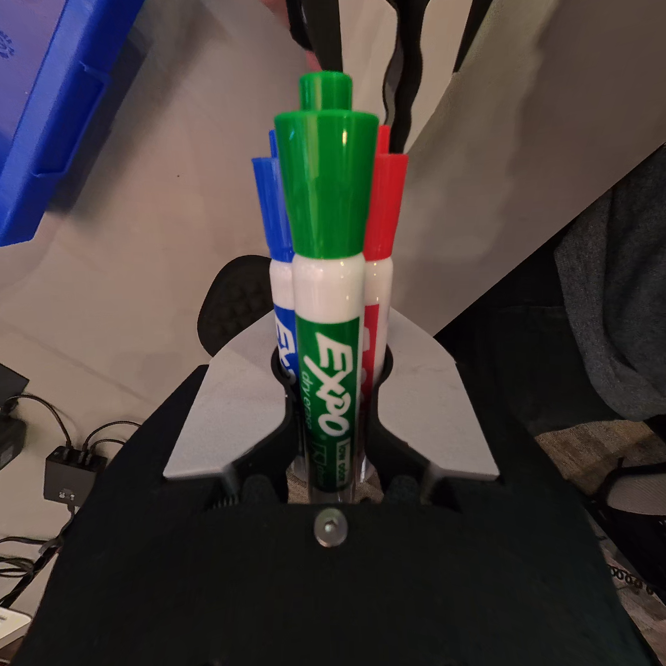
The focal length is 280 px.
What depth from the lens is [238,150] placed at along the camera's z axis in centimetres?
22.3

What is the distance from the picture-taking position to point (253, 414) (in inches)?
2.93

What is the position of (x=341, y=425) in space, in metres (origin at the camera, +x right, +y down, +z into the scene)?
(0.002, 0.026, 0.080)

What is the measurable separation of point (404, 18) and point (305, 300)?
0.163m

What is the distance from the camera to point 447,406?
0.077m

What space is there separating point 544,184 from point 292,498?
5.341ft

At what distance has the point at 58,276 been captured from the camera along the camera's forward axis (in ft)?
0.868

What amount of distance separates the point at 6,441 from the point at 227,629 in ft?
1.825

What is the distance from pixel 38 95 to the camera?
0.540ft

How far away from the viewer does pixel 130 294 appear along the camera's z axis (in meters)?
0.275

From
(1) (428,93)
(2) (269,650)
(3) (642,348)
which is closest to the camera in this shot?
(2) (269,650)

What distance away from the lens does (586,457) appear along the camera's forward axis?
57.47 inches

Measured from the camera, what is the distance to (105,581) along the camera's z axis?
0.047m

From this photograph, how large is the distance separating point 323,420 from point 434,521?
0.037 meters

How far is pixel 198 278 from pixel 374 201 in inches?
9.86

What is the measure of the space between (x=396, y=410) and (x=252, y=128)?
24.2 centimetres

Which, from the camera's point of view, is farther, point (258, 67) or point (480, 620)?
point (258, 67)

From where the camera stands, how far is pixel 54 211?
0.785 feet

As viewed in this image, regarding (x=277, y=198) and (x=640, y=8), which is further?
(x=640, y=8)

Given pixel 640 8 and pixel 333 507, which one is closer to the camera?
pixel 333 507

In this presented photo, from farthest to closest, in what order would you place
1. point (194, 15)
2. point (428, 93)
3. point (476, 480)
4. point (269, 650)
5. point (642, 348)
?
point (642, 348) → point (194, 15) → point (428, 93) → point (476, 480) → point (269, 650)

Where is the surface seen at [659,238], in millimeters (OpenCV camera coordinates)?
(266, -77, 227)

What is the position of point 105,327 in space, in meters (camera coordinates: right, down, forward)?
(-0.237, -0.005, 0.291)
